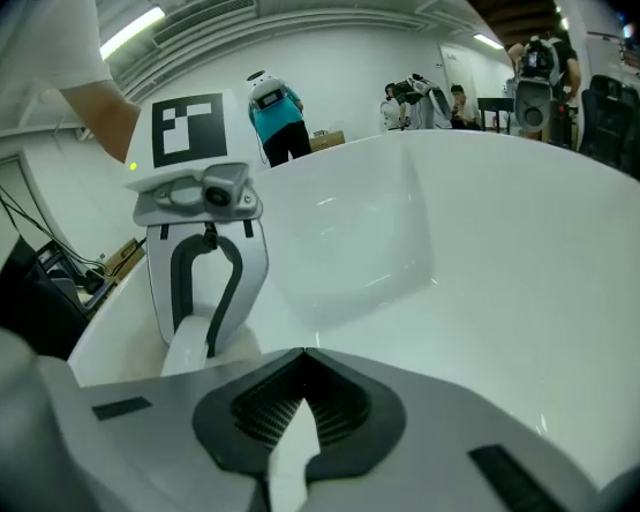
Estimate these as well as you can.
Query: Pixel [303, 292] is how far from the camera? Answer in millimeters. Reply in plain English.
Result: Measured from the camera, pixel [303, 292] is 589 millimeters away.
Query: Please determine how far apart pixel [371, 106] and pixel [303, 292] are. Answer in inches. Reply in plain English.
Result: The 3D distance between pixel [371, 106] and pixel [303, 292] comes to 130.7 inches.
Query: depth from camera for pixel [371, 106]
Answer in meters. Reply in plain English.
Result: The camera sees pixel [371, 106] at a depth of 2.384 meters.
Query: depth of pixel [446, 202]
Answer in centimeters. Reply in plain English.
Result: The estimated depth of pixel [446, 202] from the camera is 39.5 centimeters.
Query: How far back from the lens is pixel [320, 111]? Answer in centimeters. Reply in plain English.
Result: The camera is separated from pixel [320, 111] by 229.5 centimeters.
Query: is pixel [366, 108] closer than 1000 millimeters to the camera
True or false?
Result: False.
